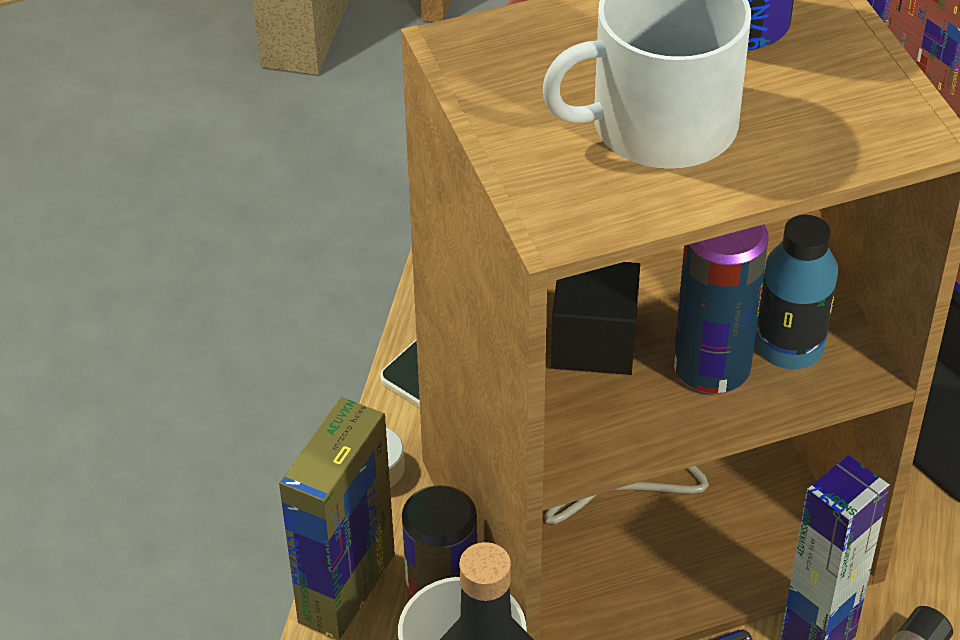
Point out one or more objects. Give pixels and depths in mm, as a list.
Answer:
- bottle (797, 295): 1332 mm

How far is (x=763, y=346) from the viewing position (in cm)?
138.6

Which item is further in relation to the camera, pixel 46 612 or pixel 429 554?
pixel 46 612

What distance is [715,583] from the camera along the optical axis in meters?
1.526

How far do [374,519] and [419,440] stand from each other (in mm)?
159

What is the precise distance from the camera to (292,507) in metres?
1.407

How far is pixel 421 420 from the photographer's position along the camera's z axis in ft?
5.196

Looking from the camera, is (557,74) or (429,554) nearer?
(557,74)

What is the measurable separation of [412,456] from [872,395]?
0.416 metres

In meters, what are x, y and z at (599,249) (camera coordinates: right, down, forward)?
(0.069, -0.041, 1.162)

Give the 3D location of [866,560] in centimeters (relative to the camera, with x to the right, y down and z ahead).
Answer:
(27.3, 17.0, 142.4)

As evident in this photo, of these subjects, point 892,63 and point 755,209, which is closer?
point 755,209

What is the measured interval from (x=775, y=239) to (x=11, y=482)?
4.229 feet

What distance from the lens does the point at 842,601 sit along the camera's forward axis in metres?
1.436

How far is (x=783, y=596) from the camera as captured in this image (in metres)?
1.518

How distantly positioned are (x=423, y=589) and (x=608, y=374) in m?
0.199

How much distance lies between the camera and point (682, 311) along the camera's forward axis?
133.1 centimetres

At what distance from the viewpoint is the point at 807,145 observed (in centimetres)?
122.0
